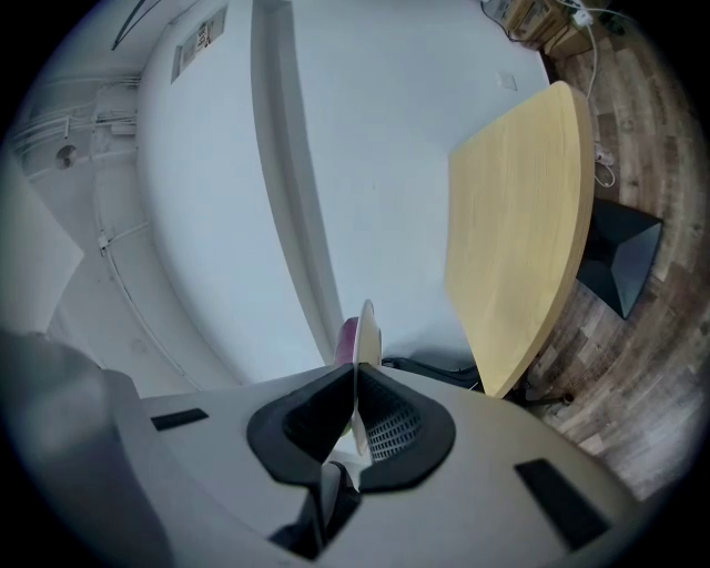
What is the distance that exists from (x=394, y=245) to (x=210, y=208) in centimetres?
106.6

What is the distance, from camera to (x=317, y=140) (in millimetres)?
639

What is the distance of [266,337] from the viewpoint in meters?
1.191

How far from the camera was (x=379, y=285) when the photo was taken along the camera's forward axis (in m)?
0.945

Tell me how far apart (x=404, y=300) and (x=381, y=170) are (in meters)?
0.693

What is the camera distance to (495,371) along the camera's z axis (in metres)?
0.301

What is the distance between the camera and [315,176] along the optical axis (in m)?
0.730

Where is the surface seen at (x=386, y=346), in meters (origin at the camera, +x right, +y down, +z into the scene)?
(0.227, 0.477, 1.181)

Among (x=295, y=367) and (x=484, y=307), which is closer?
(x=484, y=307)

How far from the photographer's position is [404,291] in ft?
3.047

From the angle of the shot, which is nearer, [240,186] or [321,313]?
[240,186]

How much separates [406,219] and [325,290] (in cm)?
62.9

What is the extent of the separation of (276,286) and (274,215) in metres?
0.392

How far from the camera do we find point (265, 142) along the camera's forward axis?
1.898 feet

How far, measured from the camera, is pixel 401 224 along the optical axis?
0.760m

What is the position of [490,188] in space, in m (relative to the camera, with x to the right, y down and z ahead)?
(0.324, -0.226, 0.305)
